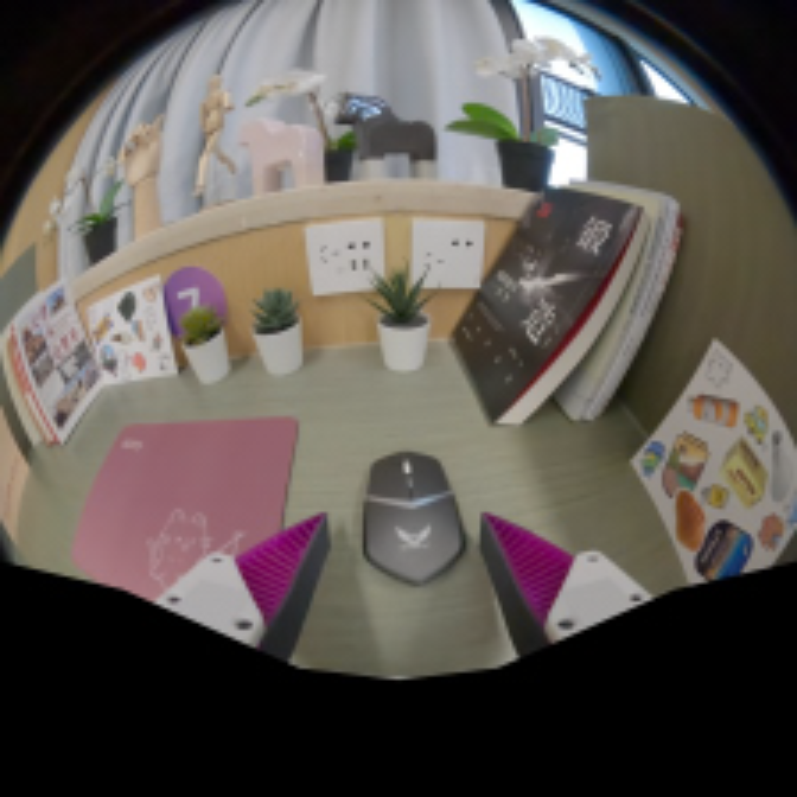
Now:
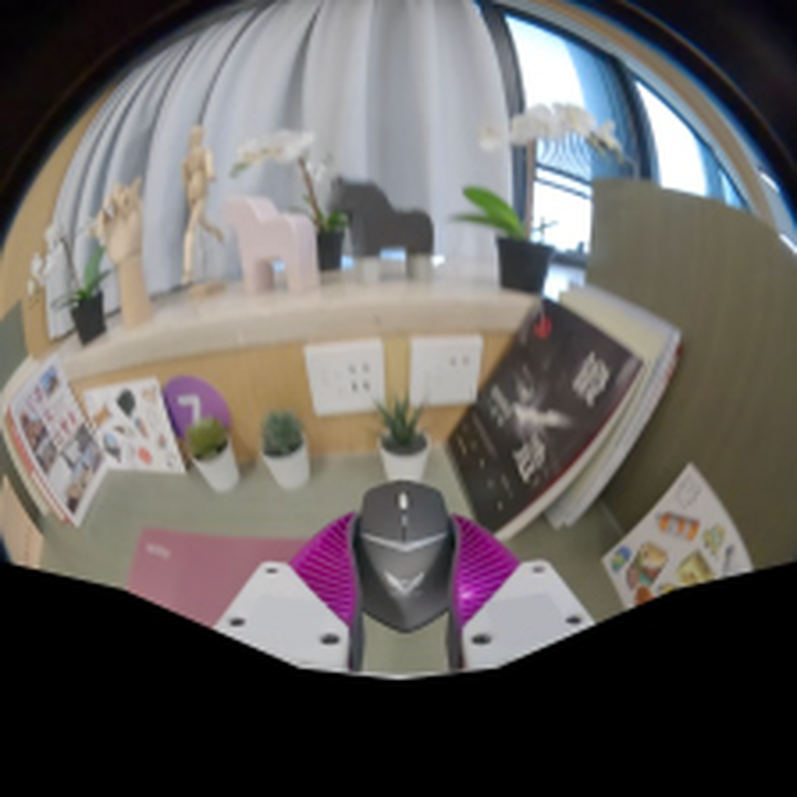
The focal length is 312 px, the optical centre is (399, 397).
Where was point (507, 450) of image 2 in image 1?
[514, 321]
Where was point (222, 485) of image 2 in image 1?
[212, 378]
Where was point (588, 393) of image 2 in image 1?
[593, 245]
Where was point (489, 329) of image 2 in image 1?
[492, 214]
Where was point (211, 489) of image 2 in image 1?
[200, 383]
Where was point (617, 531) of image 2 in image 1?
[643, 435]
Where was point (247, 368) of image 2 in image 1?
[247, 251]
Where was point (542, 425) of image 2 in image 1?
[549, 286]
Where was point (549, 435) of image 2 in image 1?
[557, 293]
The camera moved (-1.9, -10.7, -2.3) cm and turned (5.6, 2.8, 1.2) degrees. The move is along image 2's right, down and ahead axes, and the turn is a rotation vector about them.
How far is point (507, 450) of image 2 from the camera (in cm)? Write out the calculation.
Match in image 1: (514, 321)
Lens distortion: too large to triangulate
Depth by eye ≈ 32.8 cm
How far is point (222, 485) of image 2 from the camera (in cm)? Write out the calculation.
Match in image 1: (212, 378)
Lens distortion: too large to triangulate
Depth by eye ≈ 35.8 cm
